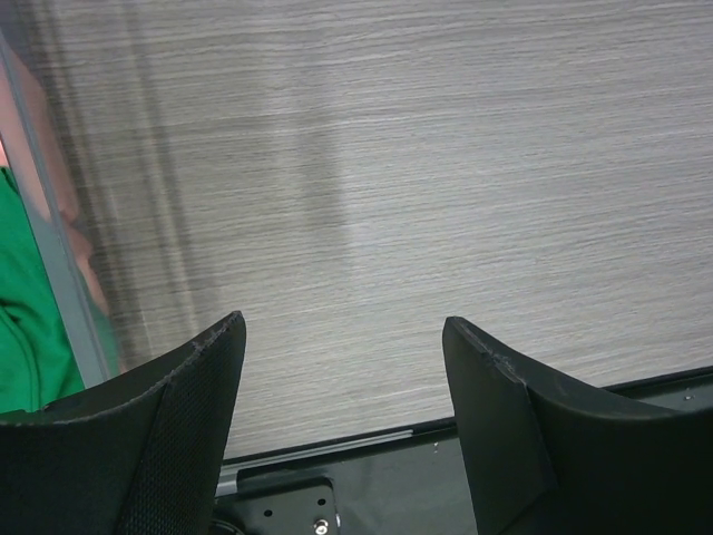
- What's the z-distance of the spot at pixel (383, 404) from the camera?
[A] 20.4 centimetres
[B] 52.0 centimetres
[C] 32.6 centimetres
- C
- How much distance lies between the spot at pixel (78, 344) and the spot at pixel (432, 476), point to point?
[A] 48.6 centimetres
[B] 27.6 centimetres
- B
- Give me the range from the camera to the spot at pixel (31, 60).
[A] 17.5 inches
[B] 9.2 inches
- B
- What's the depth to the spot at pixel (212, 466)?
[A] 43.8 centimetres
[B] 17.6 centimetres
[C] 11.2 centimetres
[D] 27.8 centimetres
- C
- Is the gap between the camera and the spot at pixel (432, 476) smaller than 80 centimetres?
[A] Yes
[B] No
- A
